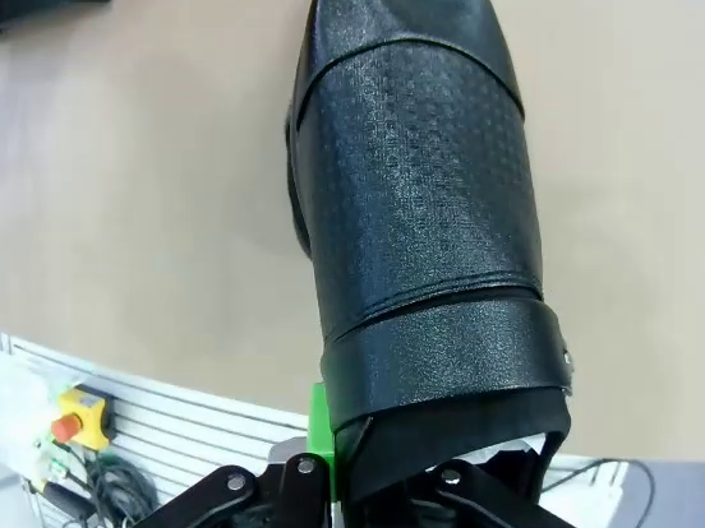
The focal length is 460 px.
depth from camera for the spot at pixel x=680, y=234
Roughly is fine.

334 mm

Depth to the spot at pixel x=253, y=265, please. Roughly is fine.

411 mm

How far is the spot at pixel x=245, y=26 from me, looking through this camera? Roughly is fine.

382 mm

closer to camera: the spot at pixel x=159, y=282 or the spot at pixel x=557, y=231?

the spot at pixel x=557, y=231

How far away does the spot at pixel x=557, y=58 sit from the point where this was shot? Roughly is fine.

337 mm

Depth of the spot at pixel x=0, y=5 from the viewer? Roughly is fine.

360 mm

Say how far the spot at pixel x=557, y=231 is from the spot at pixel x=680, y=234. Roughly is fine.

120 mm

